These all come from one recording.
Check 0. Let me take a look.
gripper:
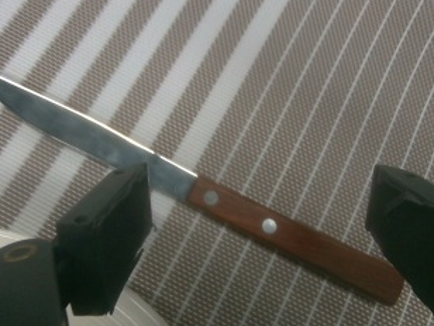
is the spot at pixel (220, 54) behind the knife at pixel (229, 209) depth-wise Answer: yes
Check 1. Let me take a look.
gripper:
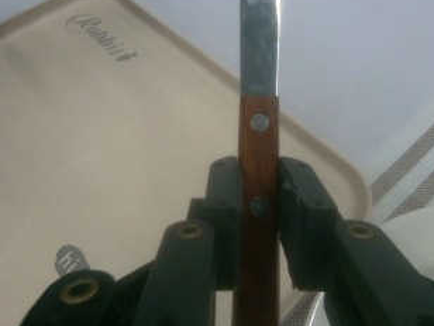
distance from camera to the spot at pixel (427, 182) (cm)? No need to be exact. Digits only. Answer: 21
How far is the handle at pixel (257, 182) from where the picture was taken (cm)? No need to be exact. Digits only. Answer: 9
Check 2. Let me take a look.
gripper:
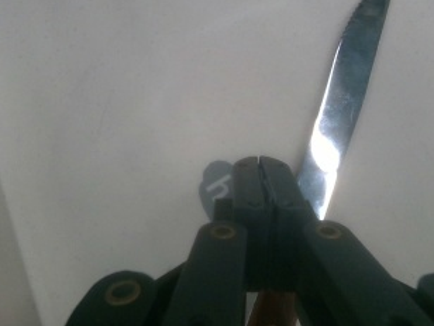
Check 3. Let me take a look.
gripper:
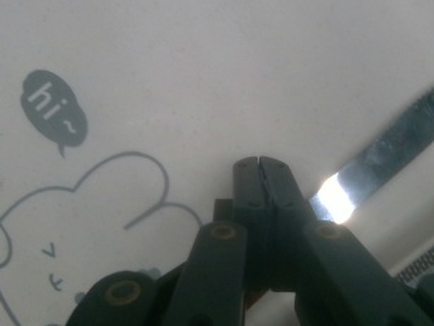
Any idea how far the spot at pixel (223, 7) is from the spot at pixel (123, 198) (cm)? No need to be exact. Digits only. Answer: 8
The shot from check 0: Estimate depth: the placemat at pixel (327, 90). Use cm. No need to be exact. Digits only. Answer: 16
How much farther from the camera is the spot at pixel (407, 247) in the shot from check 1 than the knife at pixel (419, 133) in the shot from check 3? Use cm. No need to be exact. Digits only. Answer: 5
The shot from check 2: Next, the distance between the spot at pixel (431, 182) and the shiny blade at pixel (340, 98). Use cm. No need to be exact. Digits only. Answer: 5
